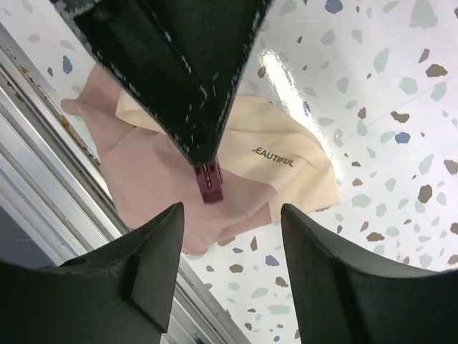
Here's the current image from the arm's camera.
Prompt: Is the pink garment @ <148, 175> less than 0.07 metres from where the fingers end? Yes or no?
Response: no

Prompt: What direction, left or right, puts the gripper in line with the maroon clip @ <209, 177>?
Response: left

